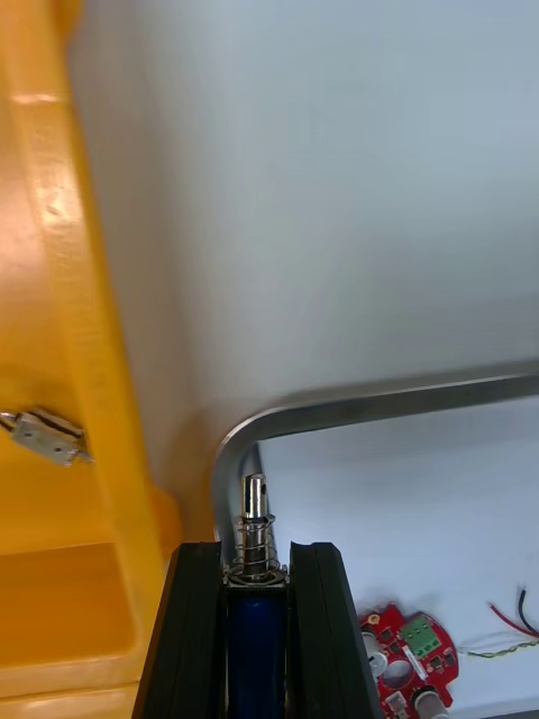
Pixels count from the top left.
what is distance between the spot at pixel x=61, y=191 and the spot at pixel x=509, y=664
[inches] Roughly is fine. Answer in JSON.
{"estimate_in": 14}
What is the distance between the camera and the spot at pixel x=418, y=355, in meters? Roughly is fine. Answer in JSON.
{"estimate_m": 0.22}
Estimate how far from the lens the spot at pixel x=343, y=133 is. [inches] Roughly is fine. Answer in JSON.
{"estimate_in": 8}
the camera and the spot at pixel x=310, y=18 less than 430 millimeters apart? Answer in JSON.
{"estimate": true}
